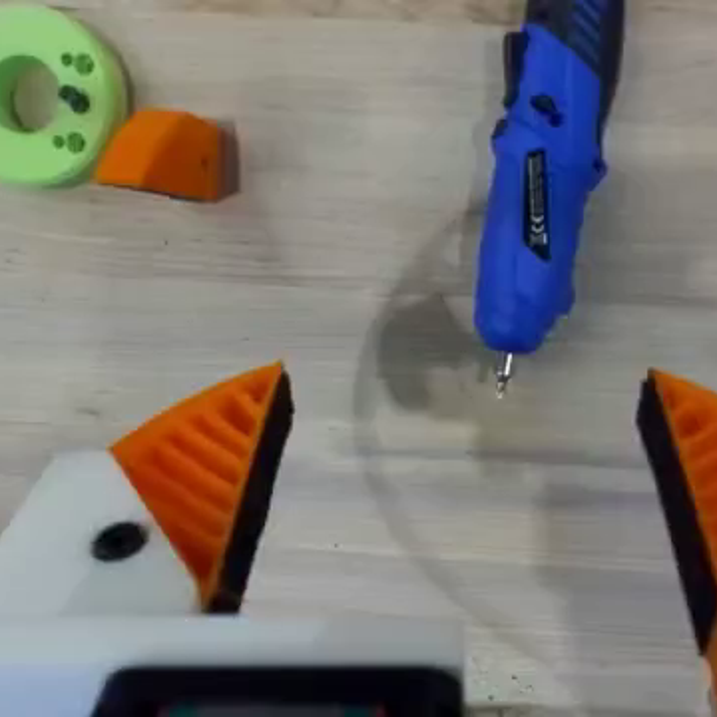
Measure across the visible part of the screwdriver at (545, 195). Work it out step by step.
Physical size ≈ 4.5 cm
Edges: (490, 189), (585, 200)
Apparent size = √((585 − 490)² + (200 − 189)²) = 96 px
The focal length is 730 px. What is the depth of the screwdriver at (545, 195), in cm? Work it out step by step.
Depth = focal length × physical size / apparent size = 730 × 4.5 / 96 = 34.2 cm
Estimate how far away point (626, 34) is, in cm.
36.5
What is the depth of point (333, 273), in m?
0.385
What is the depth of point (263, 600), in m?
0.411
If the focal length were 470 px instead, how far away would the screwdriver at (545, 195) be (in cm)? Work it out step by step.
Depth = focal length × physical size / apparent size = 470 × 4.5 / 96 = 22.0 cm
